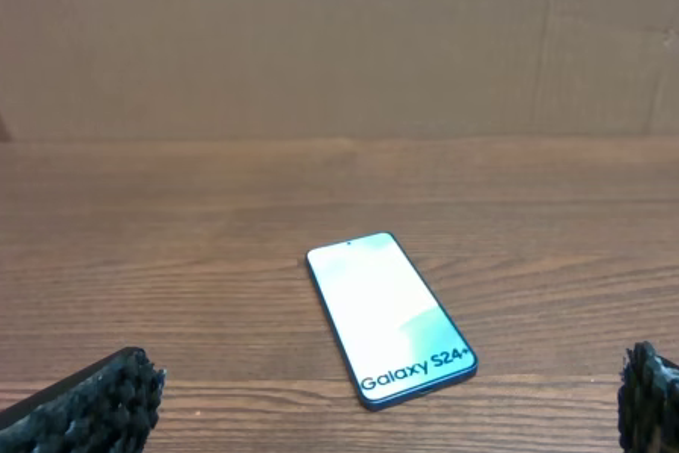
Operator: Quick one: lateral offset from the jaws to the phone @ column 409, row 353, in mm? No need to be exact. Count right as positive.
Robot: 9
Operator: What's the approach distance from the fingertips to the phone @ column 409, row 353, in mm? No need to be exact.
Robot: 162
